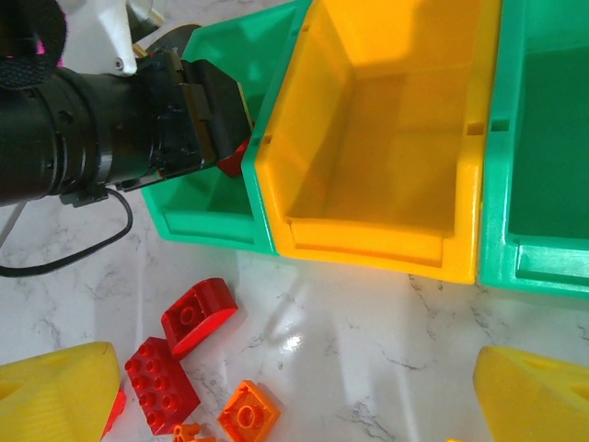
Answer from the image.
Estimate depth: the yellow-orange container seen at column 367, row 239.
A) 11.5 cm
B) 20.5 cm
B
What's the range from the camera to the spot at pixel column 218, row 102?
A) 11.9 cm
B) 6.7 cm
C) 21.3 cm
D) 3.7 cm
C
Please tell me the depth of the spot at pixel column 571, row 295 as seen from the camera.
A) 9.3 cm
B) 16.5 cm
B
Figure out whether the spot at pixel column 244, row 25 or the spot at pixel column 203, row 162 is nearer the camera.
A) the spot at pixel column 203, row 162
B) the spot at pixel column 244, row 25
A
Next, the distance between the yellow-orange container seen at column 367, row 239 and the spot at pixel column 203, row 162.
A) 2.1 cm
B) 4.6 cm
C) 10.0 cm
C
How far does the spot at pixel column 218, row 102 sit from the spot at pixel column 51, row 408?
A) 38.9 cm
B) 17.9 cm
B
